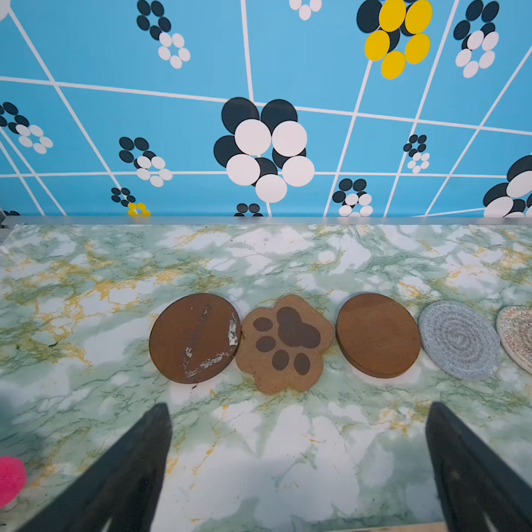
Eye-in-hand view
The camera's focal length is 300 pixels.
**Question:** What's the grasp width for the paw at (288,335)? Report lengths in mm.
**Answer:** 119 millimetres or so.

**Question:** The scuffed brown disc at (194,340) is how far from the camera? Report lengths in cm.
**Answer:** I'd estimate 37.4 centimetres.

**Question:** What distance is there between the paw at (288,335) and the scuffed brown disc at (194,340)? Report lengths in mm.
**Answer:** About 120 millimetres.

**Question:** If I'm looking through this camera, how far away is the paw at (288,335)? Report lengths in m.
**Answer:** Approximately 0.390 metres.

